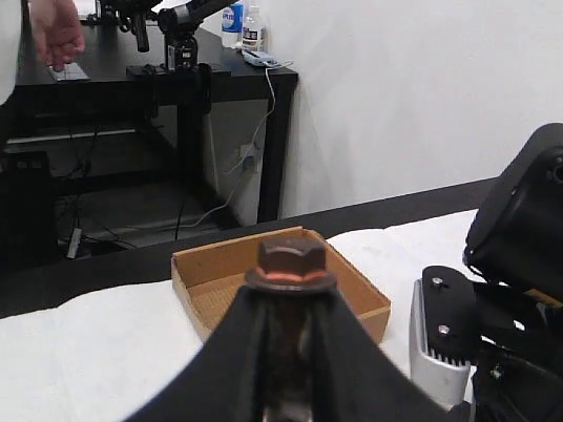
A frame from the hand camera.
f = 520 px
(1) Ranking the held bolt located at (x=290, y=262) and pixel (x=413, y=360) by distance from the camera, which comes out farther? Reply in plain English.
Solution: Pixel (x=413, y=360), by depth.
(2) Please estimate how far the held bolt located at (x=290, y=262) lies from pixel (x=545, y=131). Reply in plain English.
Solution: ~19.5 centimetres
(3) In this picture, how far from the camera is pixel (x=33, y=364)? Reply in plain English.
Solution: It's 42.6 centimetres away.
